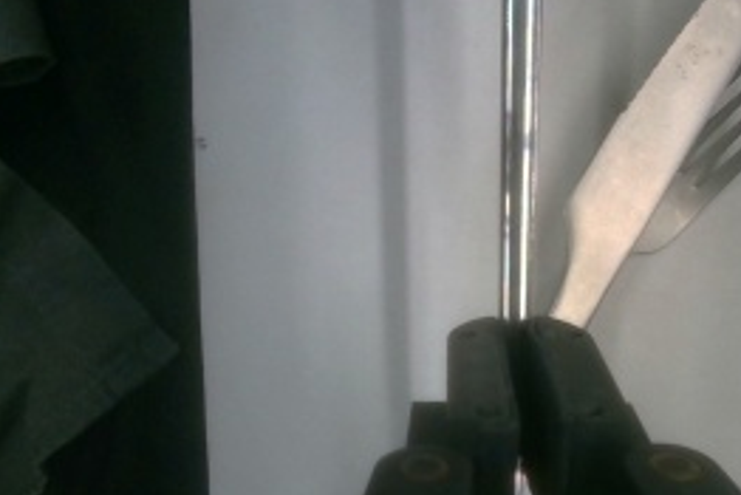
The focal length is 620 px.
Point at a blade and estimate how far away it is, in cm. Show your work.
Pixel: (643, 151)
Endpoints: (617, 123), (681, 160)
Size in the image = sqrt((681 - 617)**2 + (160 - 123)**2) = 74 px
Actual size ~ 1.8 cm
Distance = focal length * actual size / size in the image = 620 * 1.8 / 74 = 15.1 cm
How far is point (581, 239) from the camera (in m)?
0.15
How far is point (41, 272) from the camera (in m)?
0.20
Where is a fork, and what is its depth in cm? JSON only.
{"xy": [708, 171], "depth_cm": 16.7}
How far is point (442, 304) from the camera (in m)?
0.17
